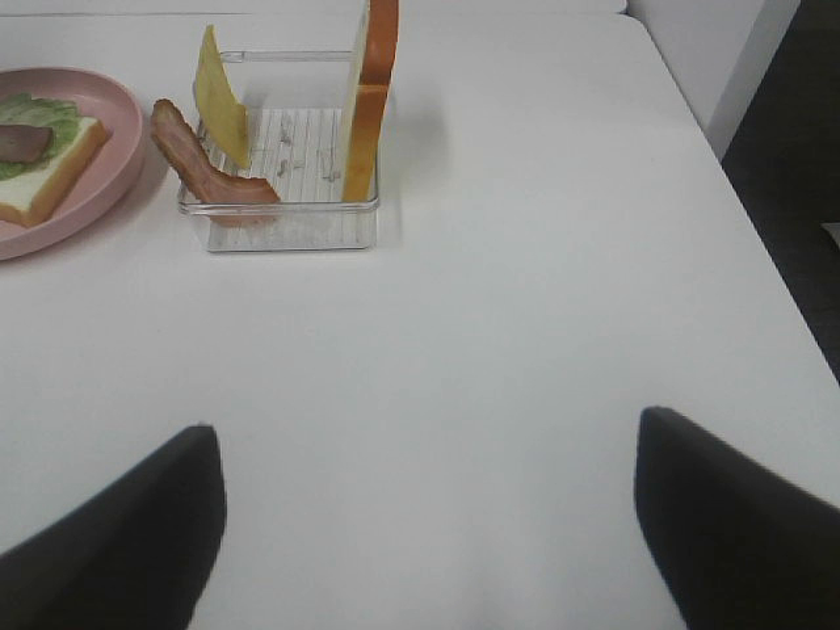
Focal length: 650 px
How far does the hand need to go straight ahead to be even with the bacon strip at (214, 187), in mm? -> 344 mm
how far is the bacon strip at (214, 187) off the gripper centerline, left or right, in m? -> left by 0.132 m
